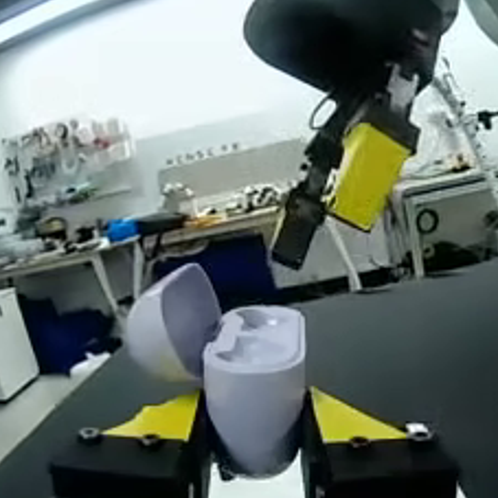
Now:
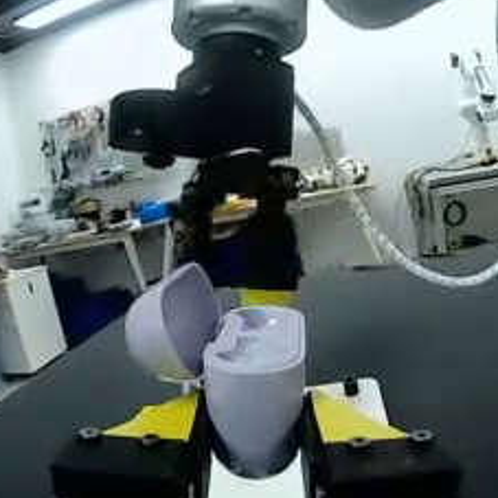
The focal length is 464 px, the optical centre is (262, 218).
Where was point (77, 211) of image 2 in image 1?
[44, 231]
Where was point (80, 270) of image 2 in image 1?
[48, 292]
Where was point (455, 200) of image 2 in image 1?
[426, 208]
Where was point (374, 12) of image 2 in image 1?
moved
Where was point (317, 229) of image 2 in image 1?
hidden
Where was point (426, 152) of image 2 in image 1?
hidden
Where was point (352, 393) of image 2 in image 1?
hidden
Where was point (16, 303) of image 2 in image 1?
out of view
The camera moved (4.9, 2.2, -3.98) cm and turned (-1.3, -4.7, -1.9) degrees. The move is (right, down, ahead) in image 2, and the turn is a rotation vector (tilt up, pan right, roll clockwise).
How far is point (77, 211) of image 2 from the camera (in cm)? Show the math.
In image 1: (44, 231)
Lens distortion: too large to triangulate
Depth ≈ 333.0 cm
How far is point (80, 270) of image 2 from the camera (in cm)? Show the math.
In image 1: (48, 292)
Lens distortion: too large to triangulate
Depth ≈ 328.2 cm
